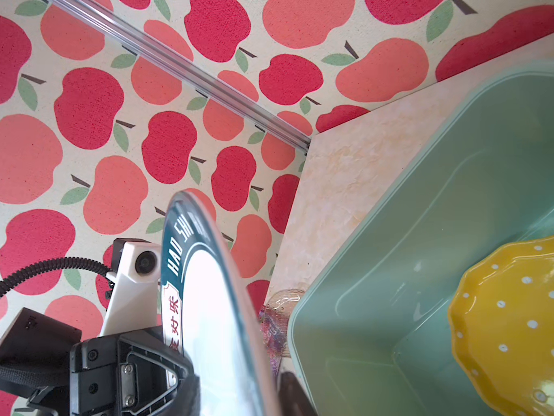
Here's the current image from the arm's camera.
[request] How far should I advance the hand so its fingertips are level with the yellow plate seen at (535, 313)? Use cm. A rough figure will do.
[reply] Approx. 16 centimetres.
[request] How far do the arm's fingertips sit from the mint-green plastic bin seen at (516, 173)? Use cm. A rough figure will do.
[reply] Approx. 38 centimetres.
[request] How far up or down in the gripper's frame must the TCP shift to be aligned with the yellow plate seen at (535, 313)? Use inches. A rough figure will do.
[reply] 5 inches down.
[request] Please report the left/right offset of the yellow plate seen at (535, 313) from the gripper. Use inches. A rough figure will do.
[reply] 13 inches to the right.
